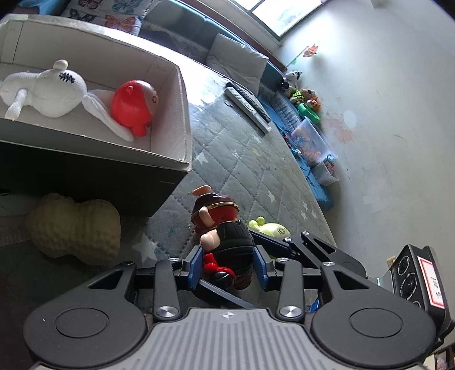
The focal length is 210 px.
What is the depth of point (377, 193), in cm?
154.1
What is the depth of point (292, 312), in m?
0.061
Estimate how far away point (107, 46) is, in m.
0.174
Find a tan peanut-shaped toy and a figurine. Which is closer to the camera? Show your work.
Tan peanut-shaped toy: at (62, 226), depth ≈ 9.6 cm
Figurine: at (226, 240), depth ≈ 15.2 cm
Comparison: 9.6 < 15.2
Closer to the camera: tan peanut-shaped toy
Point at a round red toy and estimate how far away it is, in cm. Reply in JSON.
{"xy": [135, 100], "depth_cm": 16.5}
